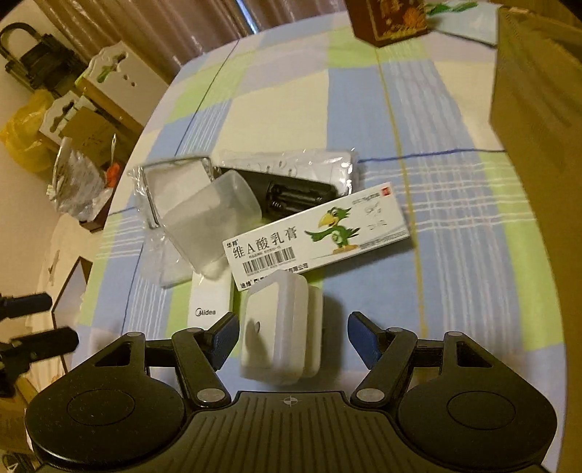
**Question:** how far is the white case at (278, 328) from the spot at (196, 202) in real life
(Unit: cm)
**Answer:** 12.2 cm.

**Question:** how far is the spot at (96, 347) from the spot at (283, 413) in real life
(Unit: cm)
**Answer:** 31.9 cm.

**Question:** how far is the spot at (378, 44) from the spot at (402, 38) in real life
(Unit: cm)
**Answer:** 4.4 cm.

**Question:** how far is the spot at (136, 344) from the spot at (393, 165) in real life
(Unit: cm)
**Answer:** 22.2 cm.

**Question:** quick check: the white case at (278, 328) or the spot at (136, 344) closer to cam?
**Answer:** The spot at (136, 344).

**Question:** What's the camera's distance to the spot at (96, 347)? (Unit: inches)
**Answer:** 10.0 in.

